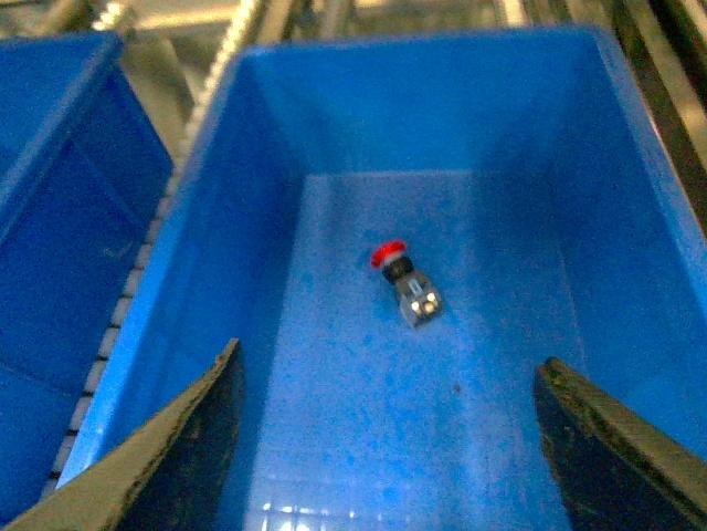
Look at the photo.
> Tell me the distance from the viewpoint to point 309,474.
348 mm
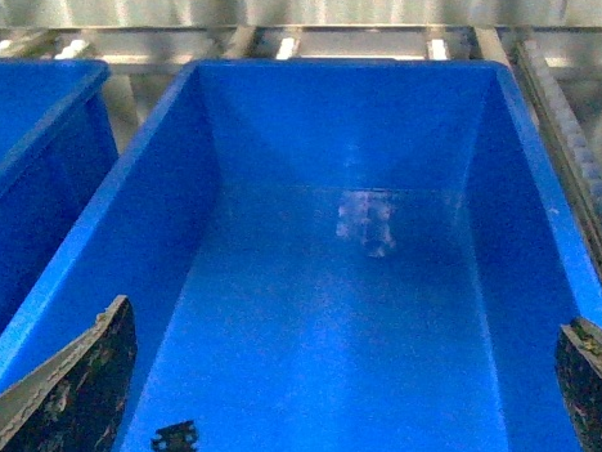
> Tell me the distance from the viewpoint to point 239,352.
496 mm
